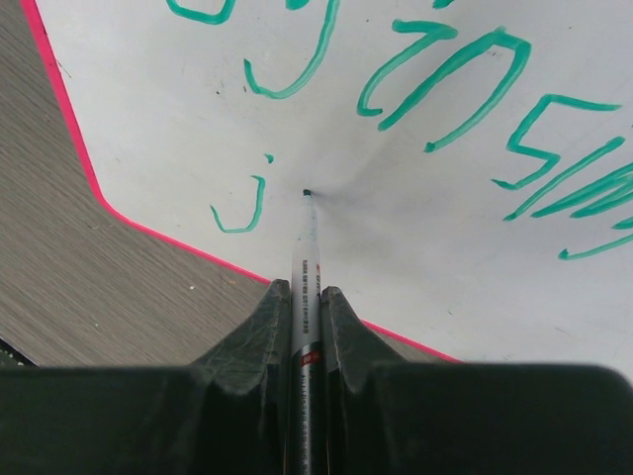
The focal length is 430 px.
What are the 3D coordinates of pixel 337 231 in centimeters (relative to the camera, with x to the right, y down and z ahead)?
(1.0, -0.3, 20.4)

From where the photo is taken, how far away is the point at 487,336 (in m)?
0.240

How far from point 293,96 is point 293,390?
0.095 m

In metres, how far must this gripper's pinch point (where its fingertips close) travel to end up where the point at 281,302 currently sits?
0.025

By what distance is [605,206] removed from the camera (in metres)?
0.140

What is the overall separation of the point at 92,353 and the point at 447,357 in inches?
10.12

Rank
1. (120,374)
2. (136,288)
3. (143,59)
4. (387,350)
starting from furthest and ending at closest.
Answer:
1. (136,288)
2. (143,59)
3. (387,350)
4. (120,374)

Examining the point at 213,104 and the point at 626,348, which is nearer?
the point at 213,104

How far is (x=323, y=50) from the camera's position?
0.128 metres

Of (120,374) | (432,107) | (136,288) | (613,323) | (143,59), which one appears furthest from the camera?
(136,288)

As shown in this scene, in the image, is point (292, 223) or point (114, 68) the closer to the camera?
point (114, 68)

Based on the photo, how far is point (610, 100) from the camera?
0.112 m

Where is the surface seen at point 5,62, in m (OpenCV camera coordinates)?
(-0.200, -0.112, 0.274)

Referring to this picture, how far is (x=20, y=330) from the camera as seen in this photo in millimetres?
312

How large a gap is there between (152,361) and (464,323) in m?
0.224

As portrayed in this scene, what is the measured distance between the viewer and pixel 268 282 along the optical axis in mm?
279

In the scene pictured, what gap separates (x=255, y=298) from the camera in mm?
306

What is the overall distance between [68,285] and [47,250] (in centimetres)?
2.8

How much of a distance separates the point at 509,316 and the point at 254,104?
0.526ft

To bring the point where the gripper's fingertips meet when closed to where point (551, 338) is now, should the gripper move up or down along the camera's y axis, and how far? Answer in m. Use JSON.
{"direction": "down", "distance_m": 0.033}

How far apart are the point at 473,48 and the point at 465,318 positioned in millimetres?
156

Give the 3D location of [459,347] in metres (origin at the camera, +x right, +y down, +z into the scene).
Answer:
(0.088, 0.068, 0.263)

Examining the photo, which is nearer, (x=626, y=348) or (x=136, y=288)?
(x=626, y=348)

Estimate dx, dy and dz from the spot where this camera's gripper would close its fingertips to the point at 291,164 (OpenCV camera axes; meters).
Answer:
(-0.007, -0.050, 0.027)

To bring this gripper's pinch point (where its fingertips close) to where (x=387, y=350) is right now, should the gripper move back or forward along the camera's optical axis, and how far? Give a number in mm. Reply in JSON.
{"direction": "back", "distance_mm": 59}

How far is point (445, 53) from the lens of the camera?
4.58 inches

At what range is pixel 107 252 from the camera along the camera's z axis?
300 mm
